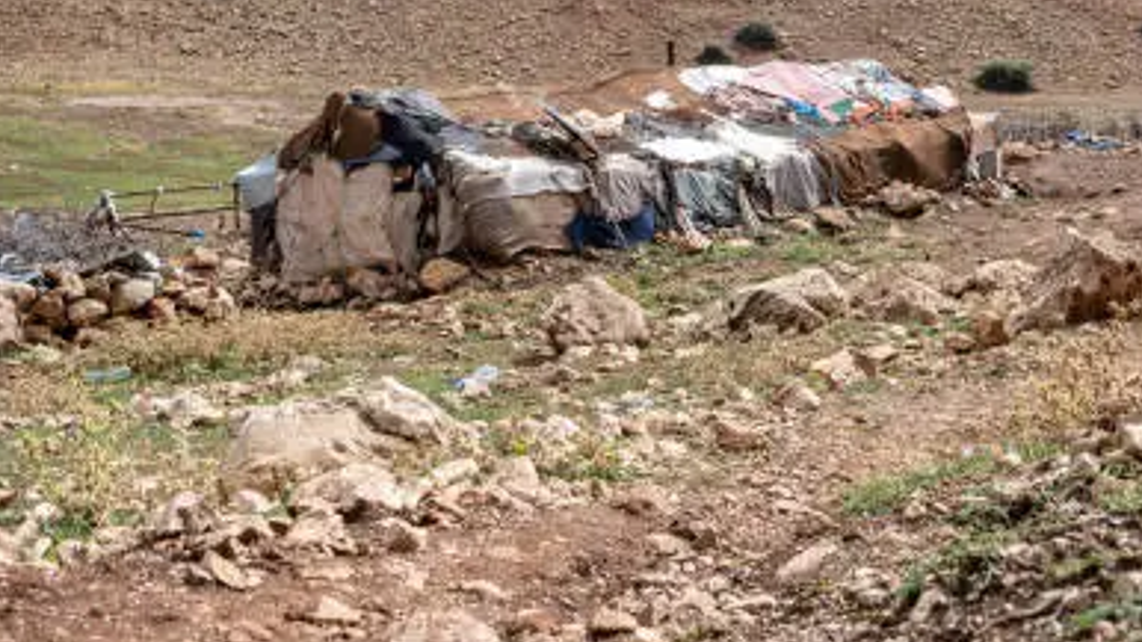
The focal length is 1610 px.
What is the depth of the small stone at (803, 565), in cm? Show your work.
Edge pixels: (778, 584), (838, 544)
Actual size ≈ 33.2 cm
Apparent size = sqrt((838 - 778)^2 + (584 - 544)^2) = 72 px
Distance = focal length * actual size / apparent size = 1610 * 33.2 / 72 = 742.4 cm
